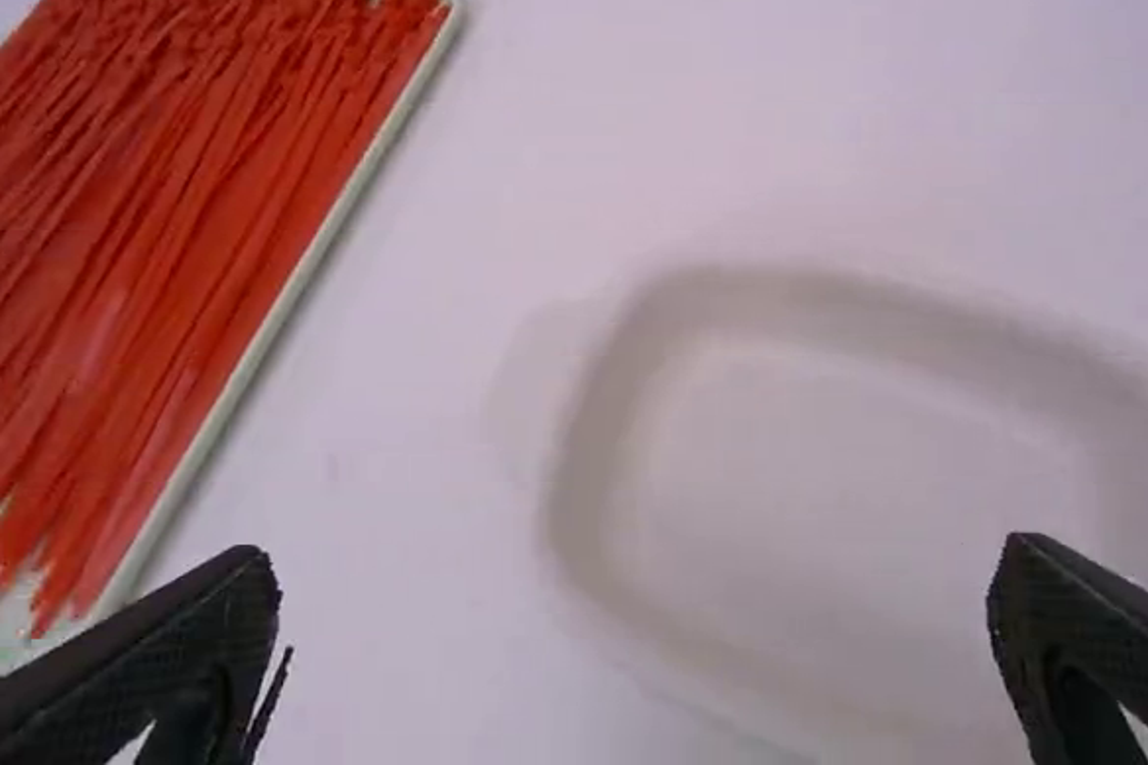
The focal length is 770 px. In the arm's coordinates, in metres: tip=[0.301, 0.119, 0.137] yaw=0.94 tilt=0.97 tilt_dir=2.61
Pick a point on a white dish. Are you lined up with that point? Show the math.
White dish: pixel (771, 524)
Going straight down, the gripper lands at: (710, 671)
Error right in the image: about 0.022 m
Error up in the image: about 0.047 m
Image right, in the arm's axes = (cos(yaw), sin(yaw)) = (cos(0.94), sin(0.94)) = (0.590, 0.808)
Image up, in the arm's axes = (-sin(yaw), cos(yaw)) = (-0.808, 0.590)
Move = error right * image right + error up * image up = 0.022 * (0.590, 0.808) + 0.047 * (-0.808, 0.590) = (-0.025, 0.046) m
New position = tip + move = (0.301, 0.119) + (-0.025, 0.046) = (0.276, 0.165) m
Length of the move = sqrt((-0.025)^2 + 0.046^2) = 0.052 m
Lined up (within 0.02 m)? 0.052 >= 0.02, so no
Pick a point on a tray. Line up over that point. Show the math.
Tray: pixel (189, 470)
Going straight down, the gripper lands at: (710, 671)
Error right in the image: about -0.198 m
Error up in the image: about 0.072 m
Image right, in the arm's axes = (cos(yaw), sin(yaw)) = (cos(0.94), sin(0.94)) = (0.590, 0.808)
Image up, in the arm's axes = (-sin(yaw), cos(yaw)) = (-0.808, 0.590)
Move = error right * image right + error up * image up = -0.198 * (0.590, 0.808) + 0.072 * (-0.808, 0.590) = (-0.175, -0.118) m
New position = tip + move = (0.301, 0.119) + (-0.175, -0.118) = (0.126, 0.001) m
Length of the move = sqrt((-0.175)^2 + (-0.118)^2) = 0.211 m
Lined up before the move (within 0.02 m)? 0.211 >= 0.02, so no
